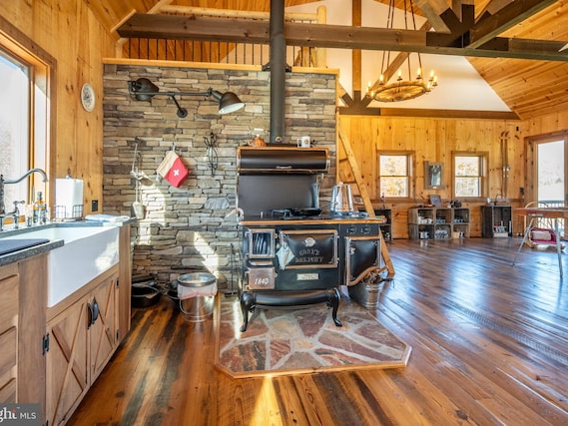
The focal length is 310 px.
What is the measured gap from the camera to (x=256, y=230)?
2.52 metres

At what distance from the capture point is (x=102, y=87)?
3.31 meters

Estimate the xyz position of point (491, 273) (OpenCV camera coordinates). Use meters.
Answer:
(2.80, 0.82, 4.17)

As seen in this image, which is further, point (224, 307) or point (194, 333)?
point (224, 307)

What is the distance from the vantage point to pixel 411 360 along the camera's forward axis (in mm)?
2033

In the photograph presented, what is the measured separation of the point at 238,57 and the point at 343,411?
666cm

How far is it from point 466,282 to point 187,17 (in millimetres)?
4539

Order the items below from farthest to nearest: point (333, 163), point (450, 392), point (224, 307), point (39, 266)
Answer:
point (333, 163) > point (224, 307) > point (450, 392) > point (39, 266)

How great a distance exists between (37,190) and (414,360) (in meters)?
2.89

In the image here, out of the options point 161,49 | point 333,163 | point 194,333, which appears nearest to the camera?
point 194,333

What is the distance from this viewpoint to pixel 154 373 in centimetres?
191

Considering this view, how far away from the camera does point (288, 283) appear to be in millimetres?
2552

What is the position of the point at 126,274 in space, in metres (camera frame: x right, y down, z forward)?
(-1.15, 0.45, 2.31)

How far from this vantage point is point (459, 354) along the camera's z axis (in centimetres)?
210

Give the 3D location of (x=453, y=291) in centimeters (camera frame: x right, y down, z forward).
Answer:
(189, 88, 345)

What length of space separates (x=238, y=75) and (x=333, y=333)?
2.86 m

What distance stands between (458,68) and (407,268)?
5676 mm

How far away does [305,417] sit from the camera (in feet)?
4.97

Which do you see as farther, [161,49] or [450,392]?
[161,49]

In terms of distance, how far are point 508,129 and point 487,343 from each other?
7.67m

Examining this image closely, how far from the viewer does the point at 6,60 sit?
2.07 m

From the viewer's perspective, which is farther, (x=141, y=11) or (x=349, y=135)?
(x=349, y=135)

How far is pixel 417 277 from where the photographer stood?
13.3ft
